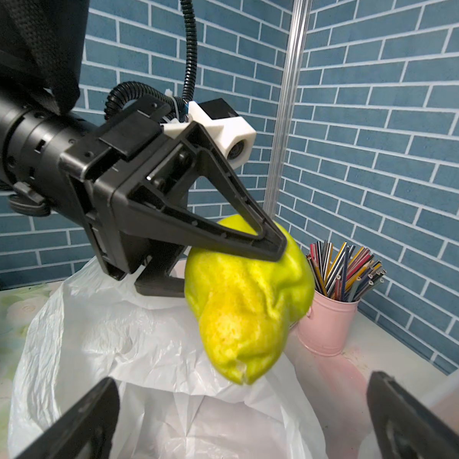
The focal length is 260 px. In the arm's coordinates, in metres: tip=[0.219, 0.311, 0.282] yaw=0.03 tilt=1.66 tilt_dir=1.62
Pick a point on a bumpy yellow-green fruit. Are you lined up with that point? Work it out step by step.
Bumpy yellow-green fruit: at (247, 302)
Going straight down, the gripper lands at: (236, 388)
Offset right in the image ≈ 0.003 m
Offset up in the image ≈ 0.022 m
Image right, in the arm's axes = (cos(yaw), sin(yaw)) = (cos(0.03), sin(0.03)) = (1.000, 0.030)
Image up, in the arm's axes = (-sin(yaw), cos(yaw)) = (-0.030, 1.000)
Move = offset right × image right + offset up × image up = 0.003 × (1.000, 0.030) + 0.022 × (-0.030, 1.000) = (0.002, 0.022) m
Goal = tip + move = (0.219, 0.311) + (0.002, 0.022) = (0.221, 0.333) m
Distance to move = √(0.002² + 0.022²) = 0.022 m
Lined up (within 0.02 m)? 0.022 ≥ 0.02, so no
